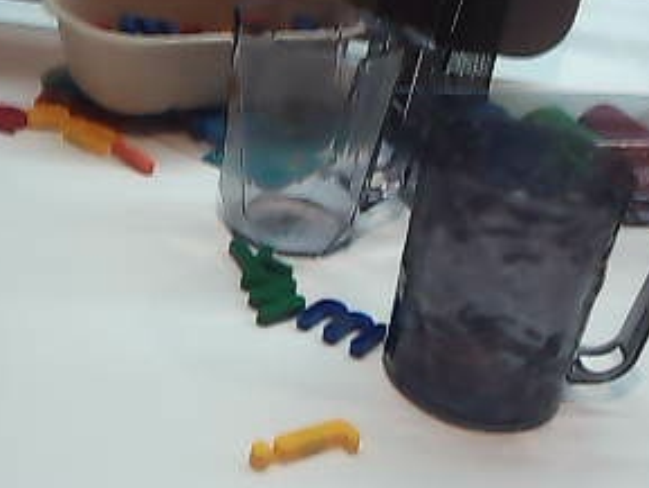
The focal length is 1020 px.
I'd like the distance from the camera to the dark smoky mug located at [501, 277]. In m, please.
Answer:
0.360 m.
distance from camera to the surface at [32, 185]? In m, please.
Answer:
0.503 m.
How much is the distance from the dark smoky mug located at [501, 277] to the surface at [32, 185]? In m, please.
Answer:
0.255 m.
